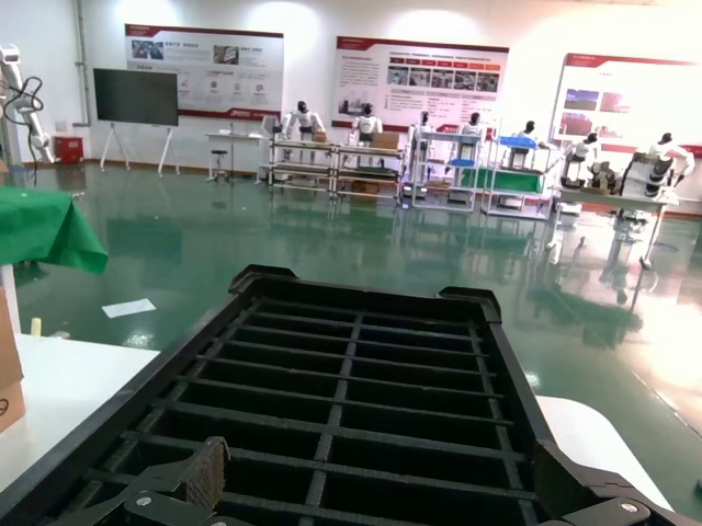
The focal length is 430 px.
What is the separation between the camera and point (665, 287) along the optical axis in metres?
3.696

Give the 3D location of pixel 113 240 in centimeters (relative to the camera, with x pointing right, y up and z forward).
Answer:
(-202.7, 21.4, 361.0)

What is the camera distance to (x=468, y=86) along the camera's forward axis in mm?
6087

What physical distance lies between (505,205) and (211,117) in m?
4.599

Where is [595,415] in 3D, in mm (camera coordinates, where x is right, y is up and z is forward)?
(334, -208, 588)

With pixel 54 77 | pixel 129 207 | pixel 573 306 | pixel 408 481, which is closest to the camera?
pixel 408 481

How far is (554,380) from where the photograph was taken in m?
2.136

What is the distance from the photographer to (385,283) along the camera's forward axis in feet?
10.395

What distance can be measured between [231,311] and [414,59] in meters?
6.422

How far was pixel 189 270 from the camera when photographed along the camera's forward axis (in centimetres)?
306.7

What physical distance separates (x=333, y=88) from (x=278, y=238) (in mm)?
3298

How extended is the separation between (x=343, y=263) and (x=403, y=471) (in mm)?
3174

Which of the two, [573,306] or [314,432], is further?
[573,306]

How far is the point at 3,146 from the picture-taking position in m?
5.701

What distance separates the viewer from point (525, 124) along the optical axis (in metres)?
6.041

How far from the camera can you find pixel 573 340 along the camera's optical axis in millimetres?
2598

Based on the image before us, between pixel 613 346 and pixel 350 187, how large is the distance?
4353mm

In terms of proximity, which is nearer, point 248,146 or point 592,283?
point 592,283

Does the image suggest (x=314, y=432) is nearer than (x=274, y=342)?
Yes

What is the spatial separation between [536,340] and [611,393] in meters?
0.533

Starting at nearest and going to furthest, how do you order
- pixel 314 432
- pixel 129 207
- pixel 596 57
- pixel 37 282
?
pixel 314 432 < pixel 37 282 < pixel 129 207 < pixel 596 57

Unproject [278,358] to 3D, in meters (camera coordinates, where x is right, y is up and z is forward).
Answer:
(-0.079, -0.098, 0.451)

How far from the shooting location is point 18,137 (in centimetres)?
597.1
